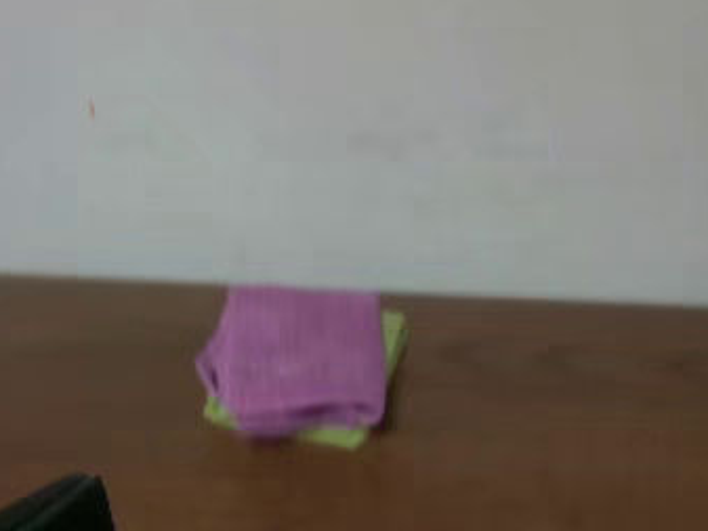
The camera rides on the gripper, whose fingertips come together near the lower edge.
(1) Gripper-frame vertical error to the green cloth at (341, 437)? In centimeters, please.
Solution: 26.0 cm down
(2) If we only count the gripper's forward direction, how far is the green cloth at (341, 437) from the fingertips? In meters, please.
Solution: 0.329 m
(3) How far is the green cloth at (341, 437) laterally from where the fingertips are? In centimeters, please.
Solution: 5.8 cm left
